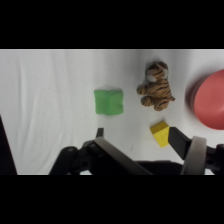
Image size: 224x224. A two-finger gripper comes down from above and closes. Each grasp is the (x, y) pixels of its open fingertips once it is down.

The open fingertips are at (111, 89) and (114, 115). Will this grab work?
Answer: Yes

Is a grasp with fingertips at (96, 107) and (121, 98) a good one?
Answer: No

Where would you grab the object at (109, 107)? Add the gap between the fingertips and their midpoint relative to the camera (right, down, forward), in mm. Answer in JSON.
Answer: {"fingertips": [[108, 89], [109, 115]], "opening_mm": 89, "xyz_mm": [-11, -35, 398]}

